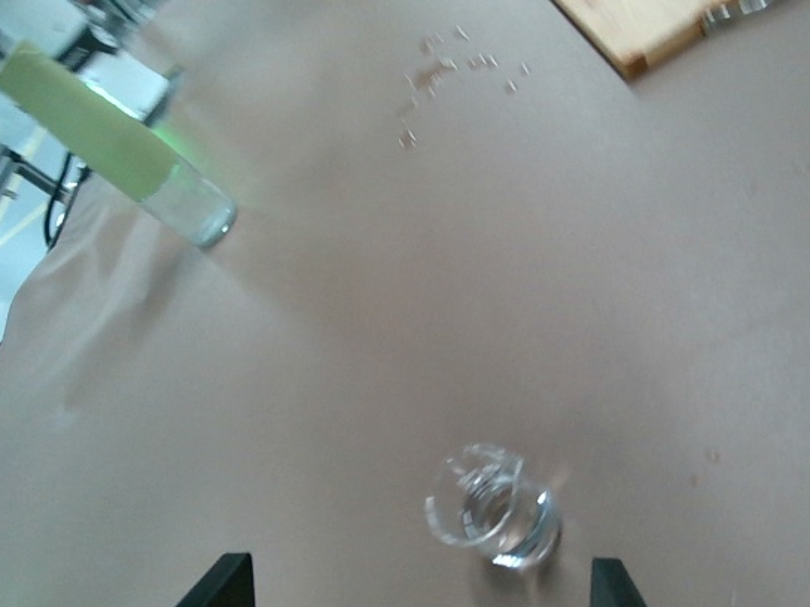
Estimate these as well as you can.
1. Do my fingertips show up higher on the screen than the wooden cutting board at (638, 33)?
no
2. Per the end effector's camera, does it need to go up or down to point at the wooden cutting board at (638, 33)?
up
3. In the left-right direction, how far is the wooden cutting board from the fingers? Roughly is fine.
right 14 cm
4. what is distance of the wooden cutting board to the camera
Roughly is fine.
43 cm
